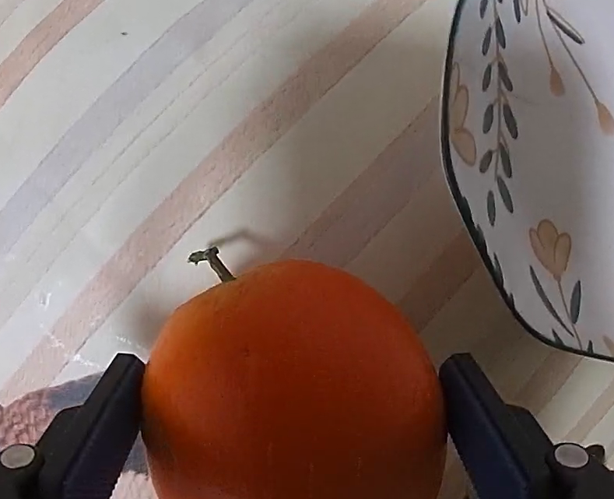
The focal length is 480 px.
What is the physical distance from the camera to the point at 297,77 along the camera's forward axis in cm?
15.1

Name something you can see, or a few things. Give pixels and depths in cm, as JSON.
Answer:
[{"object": "short stem", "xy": [217, 265], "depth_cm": 15.0}]

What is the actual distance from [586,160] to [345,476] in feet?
0.472

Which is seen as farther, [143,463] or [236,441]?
[143,463]

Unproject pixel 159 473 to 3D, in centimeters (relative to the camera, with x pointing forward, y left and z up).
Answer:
(9.7, 3.3, -5.2)

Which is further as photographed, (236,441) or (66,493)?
(236,441)

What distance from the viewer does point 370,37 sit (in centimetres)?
15.2

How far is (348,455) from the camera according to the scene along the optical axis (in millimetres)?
87

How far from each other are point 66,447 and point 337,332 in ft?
0.187

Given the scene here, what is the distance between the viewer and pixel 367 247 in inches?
6.18

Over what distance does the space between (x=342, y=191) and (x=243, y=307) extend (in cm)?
7.0

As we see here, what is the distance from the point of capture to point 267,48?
14.9 cm

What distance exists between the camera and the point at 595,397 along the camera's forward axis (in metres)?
0.173

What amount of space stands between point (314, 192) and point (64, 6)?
0.113m

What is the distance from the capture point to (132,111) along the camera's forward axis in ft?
0.476

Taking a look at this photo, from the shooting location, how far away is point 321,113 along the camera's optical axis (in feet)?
0.500

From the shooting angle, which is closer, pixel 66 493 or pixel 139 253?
pixel 66 493

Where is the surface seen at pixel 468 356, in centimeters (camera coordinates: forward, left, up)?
(10.4, -3.7, -2.5)
